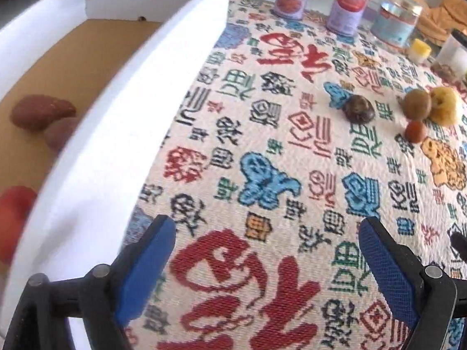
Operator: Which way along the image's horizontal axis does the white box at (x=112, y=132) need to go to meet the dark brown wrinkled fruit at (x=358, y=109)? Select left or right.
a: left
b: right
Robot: b
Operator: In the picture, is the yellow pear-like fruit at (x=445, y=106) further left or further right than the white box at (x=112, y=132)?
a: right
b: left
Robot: a
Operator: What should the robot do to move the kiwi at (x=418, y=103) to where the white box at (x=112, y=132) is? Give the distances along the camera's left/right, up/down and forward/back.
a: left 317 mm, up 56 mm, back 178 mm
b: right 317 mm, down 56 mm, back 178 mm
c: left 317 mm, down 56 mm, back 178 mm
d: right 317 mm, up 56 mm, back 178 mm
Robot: c
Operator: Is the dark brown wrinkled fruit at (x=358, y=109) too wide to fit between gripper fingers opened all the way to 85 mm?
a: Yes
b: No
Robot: b
